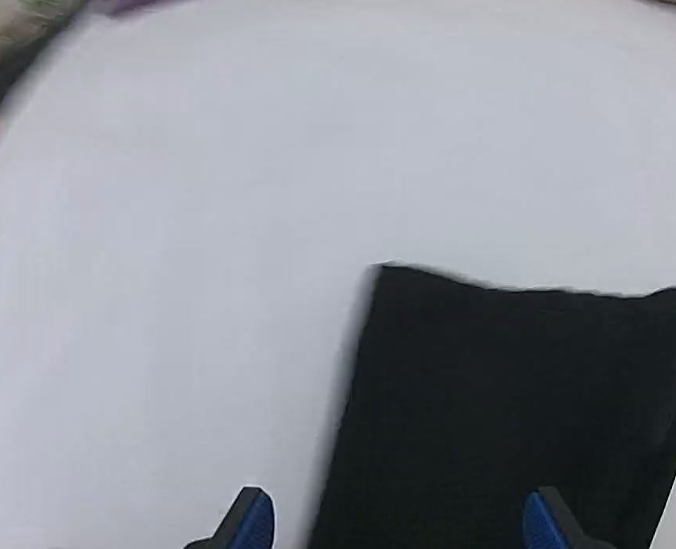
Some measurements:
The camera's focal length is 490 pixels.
Q: quick q: the surface at <576, 355> farther from cam than the surface at <132, 315>?
Options: No | Yes
A: No
Q: I'd like the distance from the camera to the surface at <83, 360>.
Options: 7.2cm | 13.3cm | 45.9cm | 24.7cm
A: 24.7cm
Q: Which object, the surface at <219, 137> or the surface at <20, 365>, has more distance to the camera?
Options: the surface at <20, 365> | the surface at <219, 137>
A: the surface at <219, 137>
Q: Please tell me the depth of the surface at <15, 381> as seen from the camera.
Options: 44.2cm | 24.8cm
A: 24.8cm
Q: Give an estimate of the distance between the surface at <219, 137> and the surface at <132, 315>.
Options: 9.7cm | 54.2cm | 30.6cm | 17.3cm
A: 17.3cm
Q: I need the actual distance from the surface at <83, 360> to the surface at <20, 365>, not the on-screen one.
Options: 1.7cm | 3.2cm | 10.5cm | 5.8cm
A: 5.8cm
Q: At what distance from the camera does the surface at <559, 284> appear?
Options: 65.1cm | 13.3cm | 22.5cm | 38.3cm
A: 22.5cm
